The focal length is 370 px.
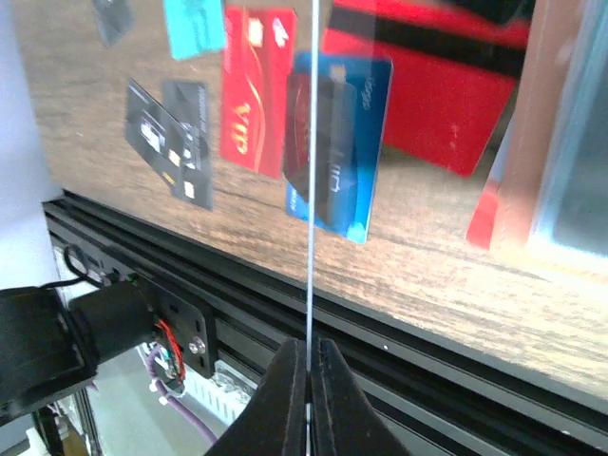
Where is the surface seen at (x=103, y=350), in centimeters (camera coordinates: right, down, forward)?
(-16.4, 10.1, 30.3)

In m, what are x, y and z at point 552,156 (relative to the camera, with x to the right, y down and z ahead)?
(0.079, -0.023, 0.116)

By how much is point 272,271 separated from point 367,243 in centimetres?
8.2

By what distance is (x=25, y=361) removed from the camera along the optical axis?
9.90 inches

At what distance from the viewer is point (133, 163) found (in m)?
0.32

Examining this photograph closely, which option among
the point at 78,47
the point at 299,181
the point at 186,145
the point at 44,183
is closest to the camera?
the point at 299,181

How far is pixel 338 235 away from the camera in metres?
0.20

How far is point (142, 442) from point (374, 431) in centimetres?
58.4

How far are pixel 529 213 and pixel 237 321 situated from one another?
21.4 cm

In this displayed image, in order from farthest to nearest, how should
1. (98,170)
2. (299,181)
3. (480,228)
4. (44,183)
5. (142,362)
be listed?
1. (44,183)
2. (142,362)
3. (98,170)
4. (299,181)
5. (480,228)

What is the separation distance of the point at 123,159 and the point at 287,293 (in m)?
0.20

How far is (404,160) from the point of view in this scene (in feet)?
0.53

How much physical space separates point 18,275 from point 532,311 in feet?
2.13

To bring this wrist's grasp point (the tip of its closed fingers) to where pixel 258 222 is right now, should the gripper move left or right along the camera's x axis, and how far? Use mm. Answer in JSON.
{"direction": "left", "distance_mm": 29}

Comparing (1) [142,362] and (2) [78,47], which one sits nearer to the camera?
(2) [78,47]

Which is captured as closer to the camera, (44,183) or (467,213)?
(467,213)

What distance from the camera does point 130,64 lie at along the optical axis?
0.28 m

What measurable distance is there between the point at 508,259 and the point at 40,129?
0.53 metres

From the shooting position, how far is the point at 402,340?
0.21 metres

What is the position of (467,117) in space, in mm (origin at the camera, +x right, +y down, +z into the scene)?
(63, -42, 140)

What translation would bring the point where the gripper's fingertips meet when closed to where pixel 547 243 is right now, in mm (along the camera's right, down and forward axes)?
(81, -29, 28)

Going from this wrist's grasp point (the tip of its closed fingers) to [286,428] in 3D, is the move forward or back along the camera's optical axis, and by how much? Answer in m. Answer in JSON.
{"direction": "back", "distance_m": 0.039}

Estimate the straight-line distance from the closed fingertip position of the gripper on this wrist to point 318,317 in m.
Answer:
0.14

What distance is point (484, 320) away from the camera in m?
0.16

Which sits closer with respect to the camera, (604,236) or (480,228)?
(604,236)

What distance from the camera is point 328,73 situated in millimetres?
173

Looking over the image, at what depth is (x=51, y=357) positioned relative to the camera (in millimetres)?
264
